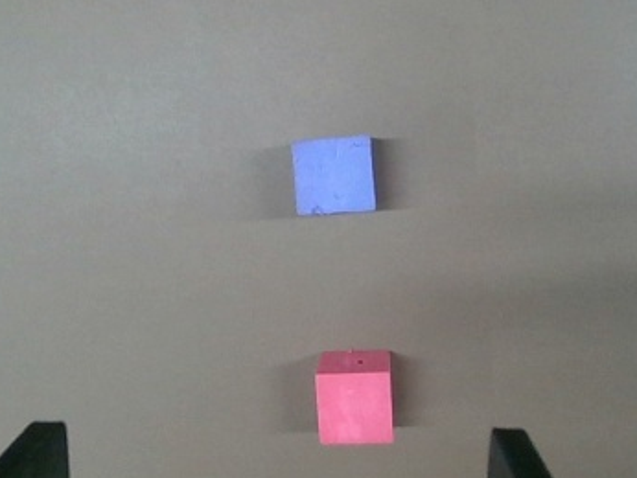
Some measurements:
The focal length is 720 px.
the pinkish-red cube at column 356, row 399 aperture needed (inches): 2.5
depth of the pinkish-red cube at column 356, row 399 (inches): 22.6
the purple-blue cube at column 334, row 179 z distance from camera (inches): 22.1
